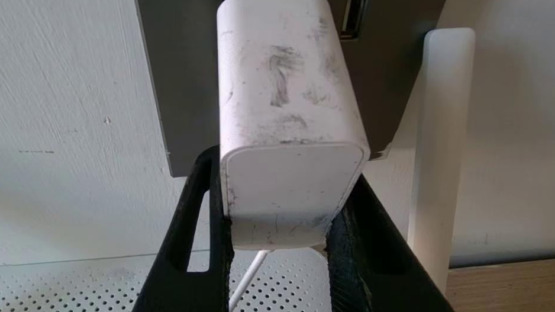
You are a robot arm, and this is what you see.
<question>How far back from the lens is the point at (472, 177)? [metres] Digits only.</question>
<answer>0.205</answer>
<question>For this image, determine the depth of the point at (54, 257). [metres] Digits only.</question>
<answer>0.199</answer>
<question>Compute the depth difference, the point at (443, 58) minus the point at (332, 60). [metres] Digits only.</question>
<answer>0.033</answer>
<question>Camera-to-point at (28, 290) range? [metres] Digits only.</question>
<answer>0.190</answer>
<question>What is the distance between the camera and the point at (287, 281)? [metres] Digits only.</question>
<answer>0.201</answer>
